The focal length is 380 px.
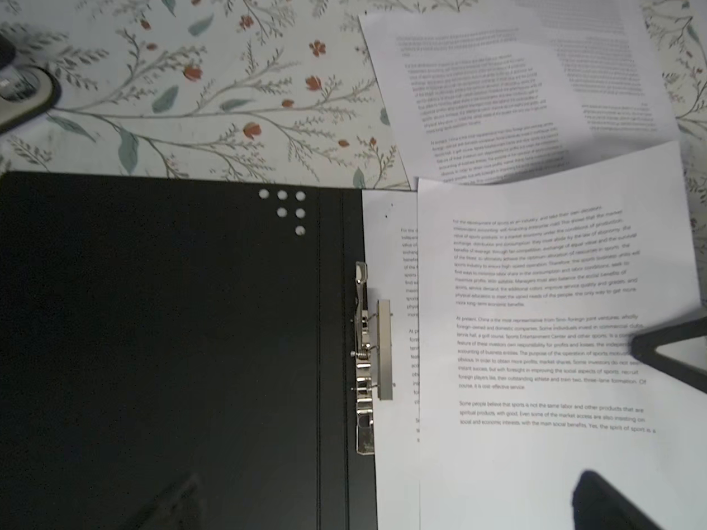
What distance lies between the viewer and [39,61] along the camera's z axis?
1.133 feet

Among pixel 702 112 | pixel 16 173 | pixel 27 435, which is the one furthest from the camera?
pixel 702 112

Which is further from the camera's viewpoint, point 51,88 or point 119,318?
point 51,88

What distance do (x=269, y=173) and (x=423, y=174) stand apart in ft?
0.451

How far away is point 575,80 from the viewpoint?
0.404 m

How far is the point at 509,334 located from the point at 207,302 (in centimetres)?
24.4

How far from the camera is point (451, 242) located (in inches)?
12.91

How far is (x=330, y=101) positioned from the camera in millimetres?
363

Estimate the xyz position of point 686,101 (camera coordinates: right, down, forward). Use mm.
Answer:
(391, -179, 414)

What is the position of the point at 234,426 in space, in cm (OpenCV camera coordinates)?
(-8.2, 10.7, 27.0)

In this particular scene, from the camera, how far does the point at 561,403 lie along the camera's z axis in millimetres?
291

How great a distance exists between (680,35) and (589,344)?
425mm

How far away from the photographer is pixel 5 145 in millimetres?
320

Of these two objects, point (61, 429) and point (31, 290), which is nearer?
point (61, 429)

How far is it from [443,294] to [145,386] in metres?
0.231

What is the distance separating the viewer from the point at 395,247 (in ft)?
1.054

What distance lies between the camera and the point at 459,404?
0.287 metres

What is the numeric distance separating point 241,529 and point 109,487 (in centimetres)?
8.8

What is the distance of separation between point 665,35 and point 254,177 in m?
0.521

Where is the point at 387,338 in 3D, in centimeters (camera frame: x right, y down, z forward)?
(2.6, 5.1, 27.4)

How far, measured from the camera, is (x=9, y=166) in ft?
1.035

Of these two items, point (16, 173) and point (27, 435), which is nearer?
point (27, 435)

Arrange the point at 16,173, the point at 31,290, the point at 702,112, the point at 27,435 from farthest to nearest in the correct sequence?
the point at 702,112 > the point at 16,173 > the point at 31,290 > the point at 27,435
